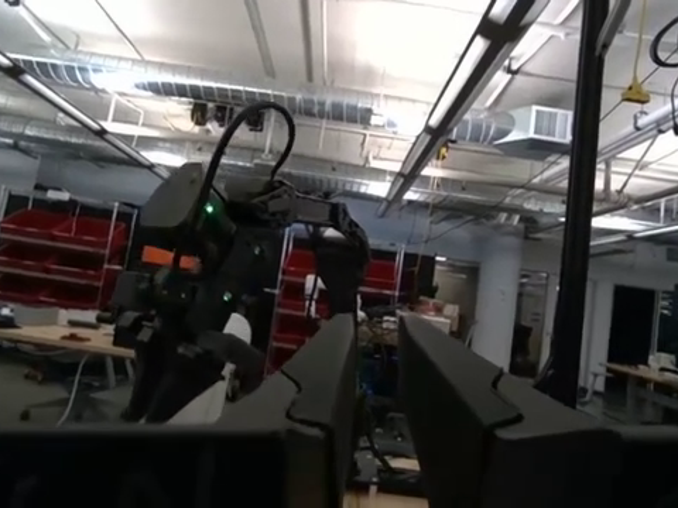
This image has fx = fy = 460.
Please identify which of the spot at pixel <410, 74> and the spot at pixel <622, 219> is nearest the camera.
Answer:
spot at pixel <410, 74>
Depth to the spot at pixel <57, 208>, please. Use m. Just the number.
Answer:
5.2
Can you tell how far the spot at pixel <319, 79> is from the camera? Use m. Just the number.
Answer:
3.9
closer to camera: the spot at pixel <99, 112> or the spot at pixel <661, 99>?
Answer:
spot at pixel <661, 99>
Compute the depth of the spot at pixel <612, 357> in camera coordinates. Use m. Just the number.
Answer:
4.9
